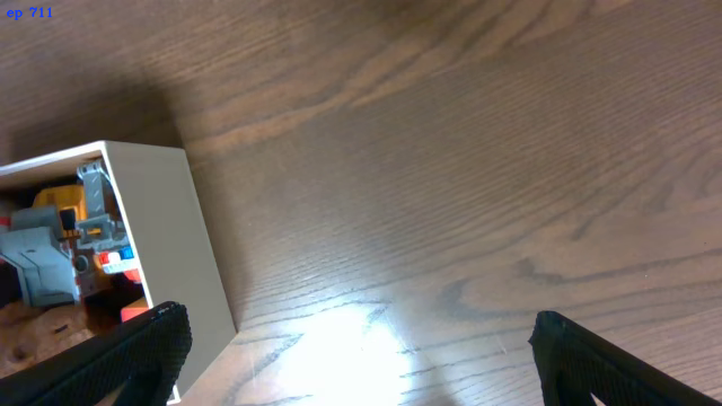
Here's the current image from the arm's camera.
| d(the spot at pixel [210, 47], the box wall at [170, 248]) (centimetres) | 18.4 |
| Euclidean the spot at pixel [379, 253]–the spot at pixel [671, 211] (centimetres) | 25.8 |
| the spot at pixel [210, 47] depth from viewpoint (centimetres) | 33.1 |
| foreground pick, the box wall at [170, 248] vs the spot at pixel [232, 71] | box wall at [170, 248] |
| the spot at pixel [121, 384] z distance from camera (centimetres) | 7.2 |
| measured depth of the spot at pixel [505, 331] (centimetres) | 33.4 |
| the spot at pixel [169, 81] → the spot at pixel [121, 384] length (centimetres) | 32.7 |
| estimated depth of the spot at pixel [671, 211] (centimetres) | 31.7 |
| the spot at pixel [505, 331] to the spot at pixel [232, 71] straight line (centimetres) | 34.4 |
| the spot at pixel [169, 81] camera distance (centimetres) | 33.6 |
